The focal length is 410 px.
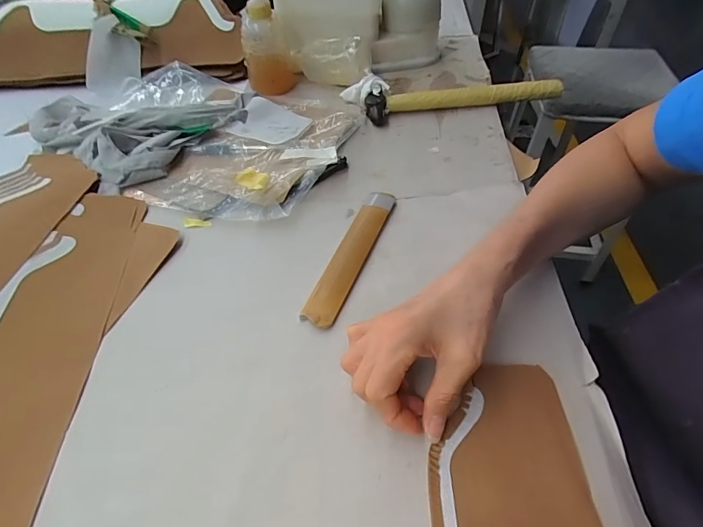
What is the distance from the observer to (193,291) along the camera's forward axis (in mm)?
374

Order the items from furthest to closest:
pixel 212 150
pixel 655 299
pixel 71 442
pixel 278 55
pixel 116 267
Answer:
pixel 278 55 > pixel 212 150 > pixel 116 267 > pixel 71 442 > pixel 655 299

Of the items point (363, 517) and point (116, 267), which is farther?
point (116, 267)

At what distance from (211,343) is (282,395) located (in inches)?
2.99

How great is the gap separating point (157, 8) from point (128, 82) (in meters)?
0.205

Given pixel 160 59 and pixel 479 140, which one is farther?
pixel 160 59

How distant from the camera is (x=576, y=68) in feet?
3.408

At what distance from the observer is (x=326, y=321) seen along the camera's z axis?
13.61 inches

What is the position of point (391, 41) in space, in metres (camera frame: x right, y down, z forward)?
(0.060, -0.337, 0.619)

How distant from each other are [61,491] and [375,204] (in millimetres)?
343

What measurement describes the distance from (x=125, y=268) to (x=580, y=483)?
0.409 m

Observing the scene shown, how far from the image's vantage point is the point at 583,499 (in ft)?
0.800

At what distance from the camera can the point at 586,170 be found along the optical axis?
345 mm

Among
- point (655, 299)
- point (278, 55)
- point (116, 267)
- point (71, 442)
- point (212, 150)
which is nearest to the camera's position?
point (655, 299)

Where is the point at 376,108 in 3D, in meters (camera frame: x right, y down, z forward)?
(0.033, -0.201, 0.530)

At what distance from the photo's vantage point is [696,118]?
249mm

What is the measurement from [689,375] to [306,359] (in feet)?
0.797

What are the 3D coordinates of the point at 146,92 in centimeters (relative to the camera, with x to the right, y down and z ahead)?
(-29.2, -24.4, 57.7)

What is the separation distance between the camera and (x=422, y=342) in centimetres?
26.3

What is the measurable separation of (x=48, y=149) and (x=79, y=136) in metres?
0.041

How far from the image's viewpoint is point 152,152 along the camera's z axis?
1.581 ft

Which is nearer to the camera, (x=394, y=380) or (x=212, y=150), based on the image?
(x=394, y=380)

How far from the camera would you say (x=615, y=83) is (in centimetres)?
97.8
